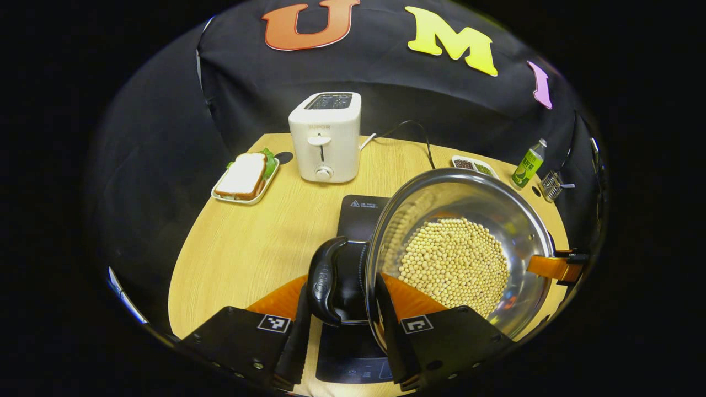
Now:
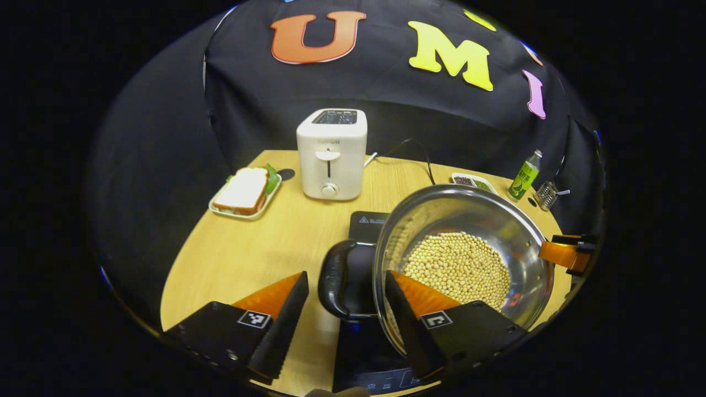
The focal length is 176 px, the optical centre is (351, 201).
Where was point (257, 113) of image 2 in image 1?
[255, 100]
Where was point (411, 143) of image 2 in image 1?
[409, 125]
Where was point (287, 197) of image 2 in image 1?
[285, 181]
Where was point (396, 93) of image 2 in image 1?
[395, 75]
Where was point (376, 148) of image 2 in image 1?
[375, 129]
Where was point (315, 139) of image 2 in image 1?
[306, 125]
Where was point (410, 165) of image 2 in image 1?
[409, 146]
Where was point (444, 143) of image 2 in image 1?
[445, 125]
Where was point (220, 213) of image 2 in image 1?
[221, 200]
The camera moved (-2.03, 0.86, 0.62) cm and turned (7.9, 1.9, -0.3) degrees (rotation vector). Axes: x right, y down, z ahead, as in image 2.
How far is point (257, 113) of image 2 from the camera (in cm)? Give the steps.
Same point in image 1: (255, 100)
Lens distortion: too large to triangulate
Estimated depth ≈ 44.9 cm
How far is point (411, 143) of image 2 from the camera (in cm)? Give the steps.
Same point in image 1: (409, 125)
Lens distortion: too large to triangulate
Estimated depth ≈ 53.0 cm
